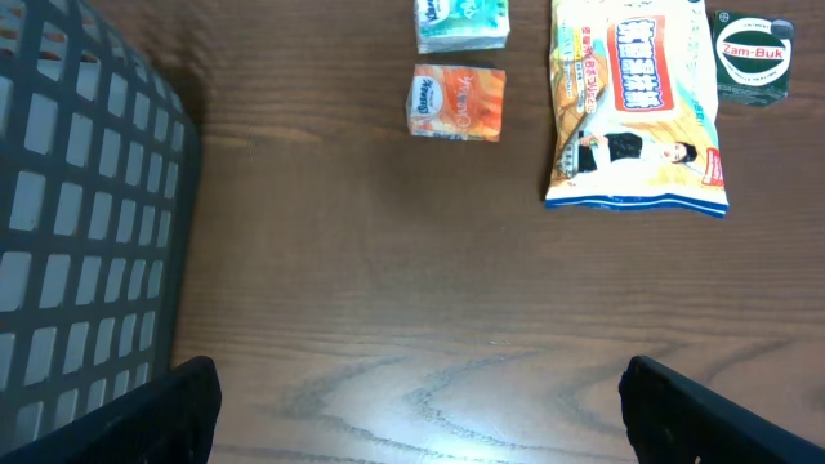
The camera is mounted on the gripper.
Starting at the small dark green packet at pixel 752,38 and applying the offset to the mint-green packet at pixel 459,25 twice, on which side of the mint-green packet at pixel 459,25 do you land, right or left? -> left
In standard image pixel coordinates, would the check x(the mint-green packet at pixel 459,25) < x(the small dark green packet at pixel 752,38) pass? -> yes
